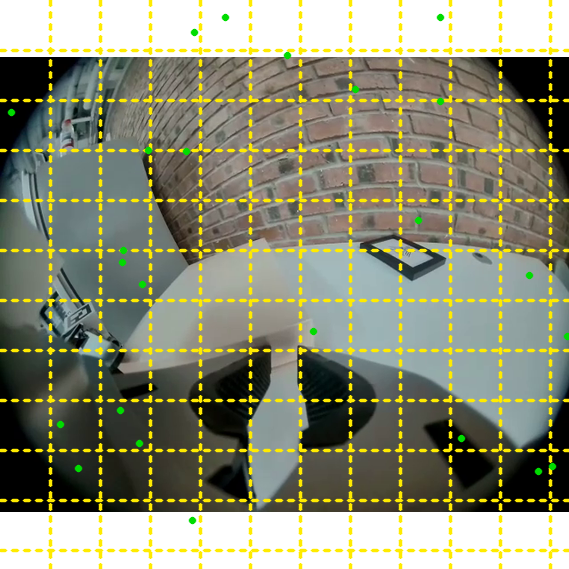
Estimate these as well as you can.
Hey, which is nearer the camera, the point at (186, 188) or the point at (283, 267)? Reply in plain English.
The point at (283, 267), I think.
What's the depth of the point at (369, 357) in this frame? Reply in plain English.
It's roughly 118 millimetres from the lens.
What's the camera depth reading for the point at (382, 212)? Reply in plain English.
Close to 268 millimetres.
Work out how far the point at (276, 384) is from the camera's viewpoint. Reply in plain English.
Roughly 126 millimetres from the viewpoint.
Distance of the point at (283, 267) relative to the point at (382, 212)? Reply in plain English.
I'd say 289 millimetres.
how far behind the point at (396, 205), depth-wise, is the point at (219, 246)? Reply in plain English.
Around 314 millimetres, I think.
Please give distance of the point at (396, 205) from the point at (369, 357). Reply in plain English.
Around 345 millimetres, point to point.
